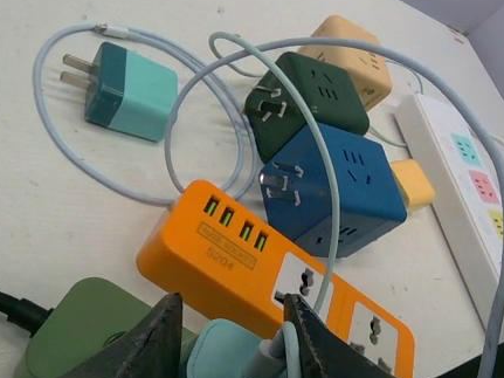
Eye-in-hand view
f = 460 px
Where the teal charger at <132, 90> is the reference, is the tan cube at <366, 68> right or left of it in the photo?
Right

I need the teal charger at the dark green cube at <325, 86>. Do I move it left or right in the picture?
Right

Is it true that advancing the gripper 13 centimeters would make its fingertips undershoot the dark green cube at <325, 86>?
Yep

